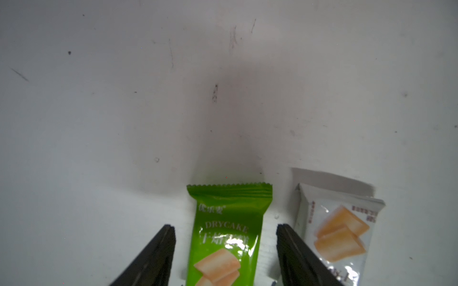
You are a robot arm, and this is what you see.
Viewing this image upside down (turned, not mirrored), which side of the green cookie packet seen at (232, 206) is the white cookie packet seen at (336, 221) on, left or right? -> left
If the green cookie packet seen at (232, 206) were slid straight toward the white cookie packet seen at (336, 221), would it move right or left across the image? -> right
